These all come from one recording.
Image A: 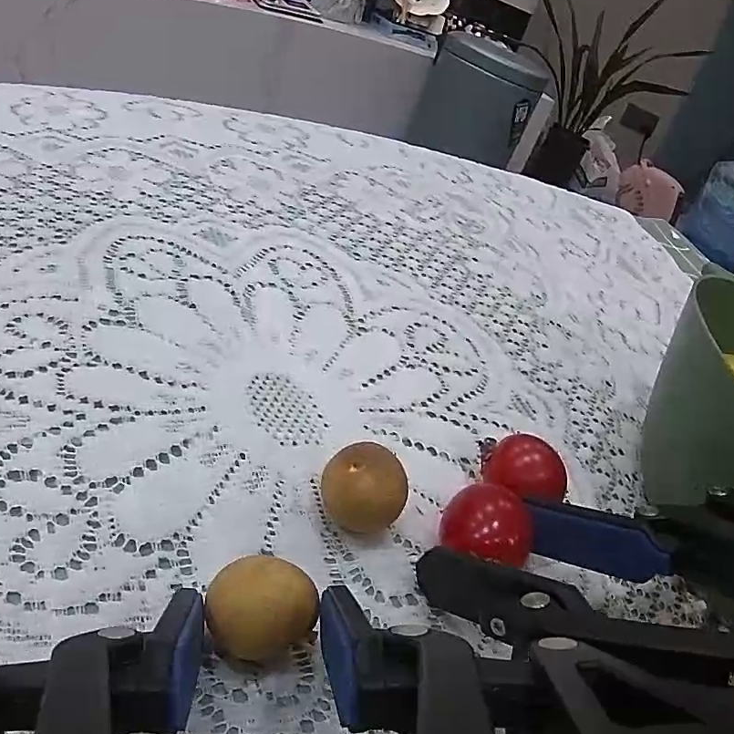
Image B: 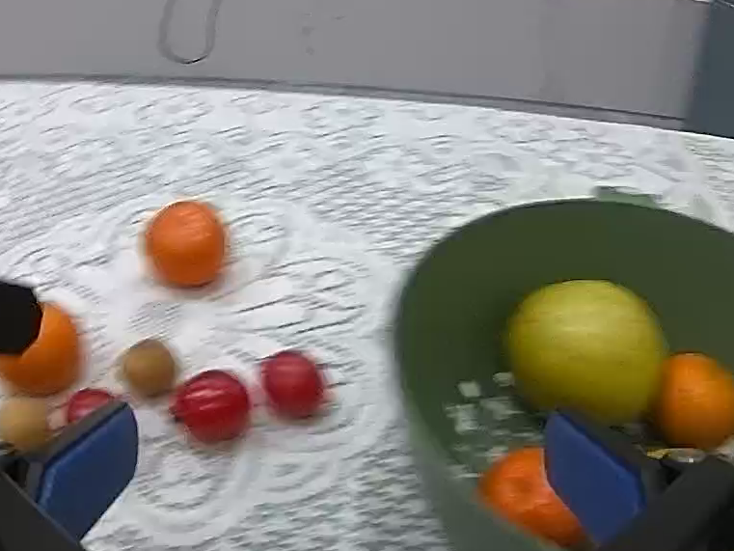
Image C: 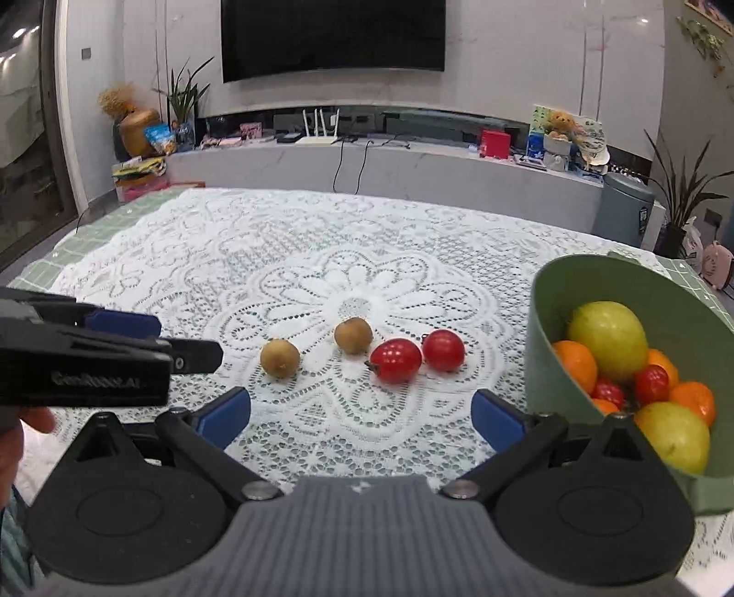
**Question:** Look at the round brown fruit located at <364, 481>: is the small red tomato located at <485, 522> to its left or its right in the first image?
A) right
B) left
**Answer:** A

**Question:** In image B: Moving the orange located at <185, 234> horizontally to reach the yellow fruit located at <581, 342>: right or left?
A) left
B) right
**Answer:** B

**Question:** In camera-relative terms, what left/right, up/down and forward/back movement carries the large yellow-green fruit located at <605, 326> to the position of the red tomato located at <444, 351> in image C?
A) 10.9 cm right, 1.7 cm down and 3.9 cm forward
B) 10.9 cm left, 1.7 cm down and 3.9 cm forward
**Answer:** B

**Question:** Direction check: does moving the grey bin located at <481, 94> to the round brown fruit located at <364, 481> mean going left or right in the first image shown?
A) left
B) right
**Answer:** A

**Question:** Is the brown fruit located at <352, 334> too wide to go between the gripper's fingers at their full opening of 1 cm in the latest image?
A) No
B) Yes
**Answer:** B

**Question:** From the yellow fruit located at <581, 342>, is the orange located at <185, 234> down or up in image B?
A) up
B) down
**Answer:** A

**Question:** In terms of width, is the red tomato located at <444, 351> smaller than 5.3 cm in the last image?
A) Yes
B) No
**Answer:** A

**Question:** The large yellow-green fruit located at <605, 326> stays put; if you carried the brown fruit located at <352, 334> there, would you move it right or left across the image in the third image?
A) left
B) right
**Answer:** B

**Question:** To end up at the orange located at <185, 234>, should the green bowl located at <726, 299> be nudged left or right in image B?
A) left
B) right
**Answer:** A

